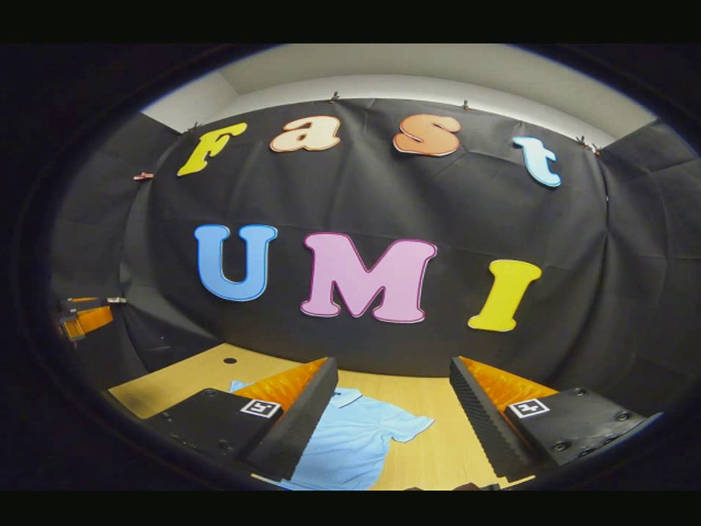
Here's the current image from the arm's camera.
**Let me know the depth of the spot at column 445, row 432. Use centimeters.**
37.6

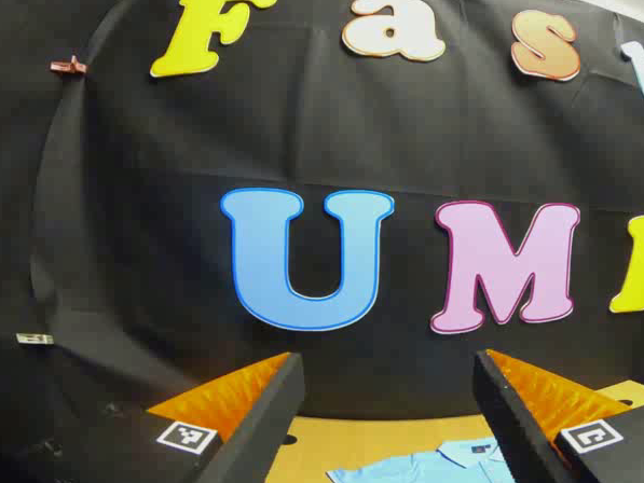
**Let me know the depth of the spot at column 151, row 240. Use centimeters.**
68.5

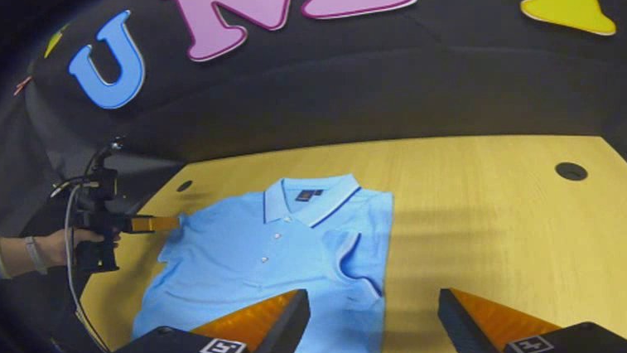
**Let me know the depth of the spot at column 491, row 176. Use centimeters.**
30.7

